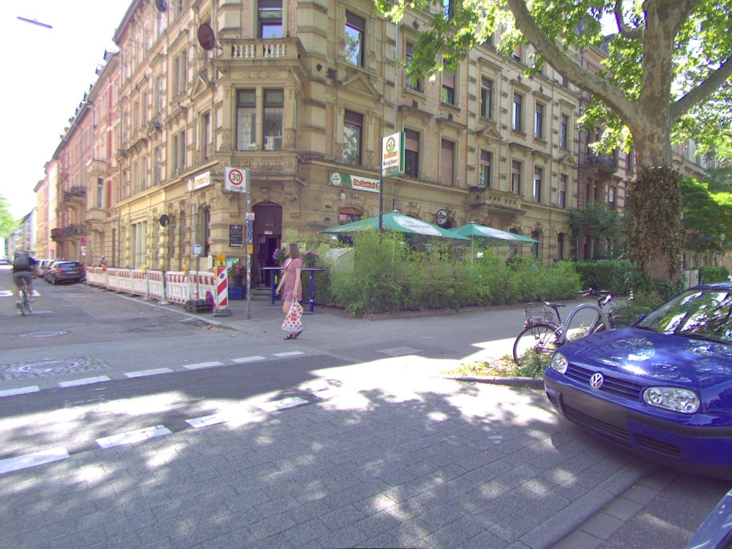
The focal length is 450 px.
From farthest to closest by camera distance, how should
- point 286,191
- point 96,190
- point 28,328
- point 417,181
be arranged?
point 96,190 > point 417,181 > point 286,191 > point 28,328

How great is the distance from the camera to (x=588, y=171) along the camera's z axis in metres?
30.5

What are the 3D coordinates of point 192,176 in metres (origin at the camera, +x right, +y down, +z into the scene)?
(-7.41, -4.04, 19.61)

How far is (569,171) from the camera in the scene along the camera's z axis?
96.7 feet

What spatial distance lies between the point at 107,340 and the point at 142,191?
1996 centimetres

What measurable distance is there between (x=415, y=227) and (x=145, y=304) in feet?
31.3

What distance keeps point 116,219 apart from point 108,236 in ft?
14.1

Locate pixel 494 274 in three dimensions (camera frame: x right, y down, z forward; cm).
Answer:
(418, 1, 1464)

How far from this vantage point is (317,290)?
13689 mm

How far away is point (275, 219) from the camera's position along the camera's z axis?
17.5m

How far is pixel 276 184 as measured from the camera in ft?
55.7

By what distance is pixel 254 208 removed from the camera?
1761 centimetres

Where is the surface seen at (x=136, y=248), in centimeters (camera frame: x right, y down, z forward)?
(-1426, -157, 2864)

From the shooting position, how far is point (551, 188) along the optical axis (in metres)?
28.2

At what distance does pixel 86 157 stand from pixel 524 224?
39.5m

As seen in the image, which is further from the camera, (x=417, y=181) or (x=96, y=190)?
(x=96, y=190)

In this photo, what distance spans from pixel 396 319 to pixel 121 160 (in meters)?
27.5

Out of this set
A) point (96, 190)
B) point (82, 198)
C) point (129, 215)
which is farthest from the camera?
point (82, 198)

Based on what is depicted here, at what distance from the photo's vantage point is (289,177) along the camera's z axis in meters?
15.7

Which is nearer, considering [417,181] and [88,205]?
[417,181]

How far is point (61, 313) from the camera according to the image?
13105 mm

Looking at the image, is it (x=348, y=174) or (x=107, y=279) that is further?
(x=107, y=279)

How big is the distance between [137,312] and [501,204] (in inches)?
674
